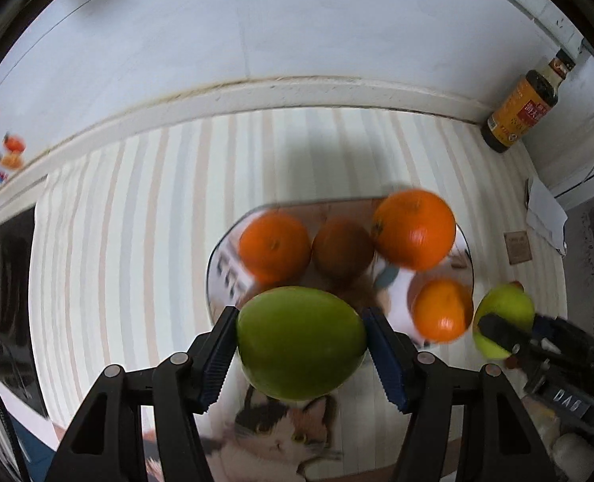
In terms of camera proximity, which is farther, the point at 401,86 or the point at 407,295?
the point at 401,86

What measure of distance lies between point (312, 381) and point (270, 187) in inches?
8.50

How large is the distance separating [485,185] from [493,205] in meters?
0.033

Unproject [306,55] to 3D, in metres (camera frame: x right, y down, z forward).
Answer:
(0.011, -0.218, 0.227)

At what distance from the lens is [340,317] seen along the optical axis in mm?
93

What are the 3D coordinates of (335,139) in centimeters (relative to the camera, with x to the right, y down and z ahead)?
(4.8, -12.7, 28.4)

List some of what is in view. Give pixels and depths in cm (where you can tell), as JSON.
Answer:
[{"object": "brown fruit", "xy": [340, 250], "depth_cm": 19.0}, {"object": "dark sauce bottle", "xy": [522, 103]}, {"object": "green apple", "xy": [299, 342], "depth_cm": 8.5}, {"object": "shiny round plate", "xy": [219, 270], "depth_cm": 21.8}]

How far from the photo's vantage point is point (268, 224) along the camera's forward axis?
0.648 feet

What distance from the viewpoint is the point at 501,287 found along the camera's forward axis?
5.40 inches

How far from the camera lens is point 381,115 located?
0.981 feet

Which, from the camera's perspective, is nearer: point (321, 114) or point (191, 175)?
point (191, 175)

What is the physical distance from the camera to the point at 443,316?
0.582ft

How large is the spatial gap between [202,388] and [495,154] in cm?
48.2

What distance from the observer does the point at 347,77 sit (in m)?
0.263

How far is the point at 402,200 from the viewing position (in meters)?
0.189

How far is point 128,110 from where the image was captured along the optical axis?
24.5cm

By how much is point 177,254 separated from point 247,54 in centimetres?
24.0

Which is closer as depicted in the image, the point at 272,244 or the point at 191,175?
the point at 272,244
